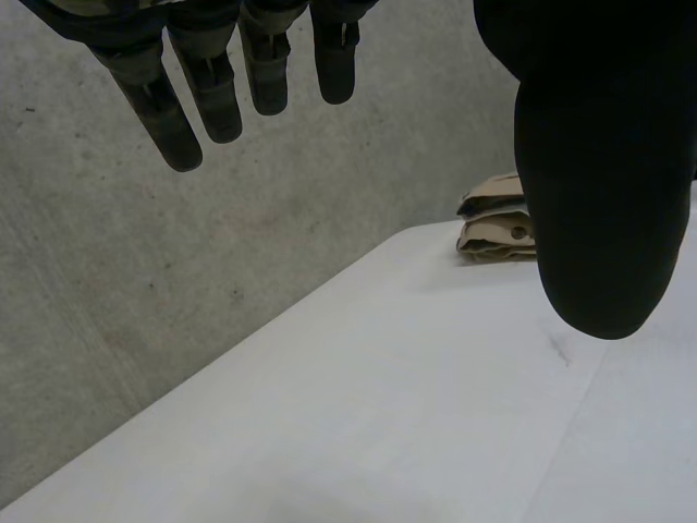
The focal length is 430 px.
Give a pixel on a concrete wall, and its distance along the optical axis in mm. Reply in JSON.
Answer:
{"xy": [164, 283], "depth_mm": 647}

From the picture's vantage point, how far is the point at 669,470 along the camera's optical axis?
0.24 metres

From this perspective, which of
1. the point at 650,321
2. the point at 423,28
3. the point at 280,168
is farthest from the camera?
the point at 423,28

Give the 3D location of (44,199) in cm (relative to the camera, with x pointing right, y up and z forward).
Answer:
(-39.7, 8.5, 55.1)

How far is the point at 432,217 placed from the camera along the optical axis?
1.09m

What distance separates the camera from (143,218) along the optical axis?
0.63 metres

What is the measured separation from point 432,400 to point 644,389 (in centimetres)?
15.7

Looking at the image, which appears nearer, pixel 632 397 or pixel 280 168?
pixel 632 397

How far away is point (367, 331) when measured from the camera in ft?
1.81

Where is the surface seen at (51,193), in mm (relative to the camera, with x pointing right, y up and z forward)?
(-391, 94, 557)

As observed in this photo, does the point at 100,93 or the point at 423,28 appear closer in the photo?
the point at 100,93

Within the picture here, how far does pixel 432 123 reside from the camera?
110.3 cm

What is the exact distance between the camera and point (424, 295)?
0.58 m

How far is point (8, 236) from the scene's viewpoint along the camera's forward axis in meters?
0.53

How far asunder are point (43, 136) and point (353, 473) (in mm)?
567

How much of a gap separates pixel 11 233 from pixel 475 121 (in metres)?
1.12

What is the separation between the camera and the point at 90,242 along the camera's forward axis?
22.99 inches

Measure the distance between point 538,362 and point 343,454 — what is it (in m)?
0.18
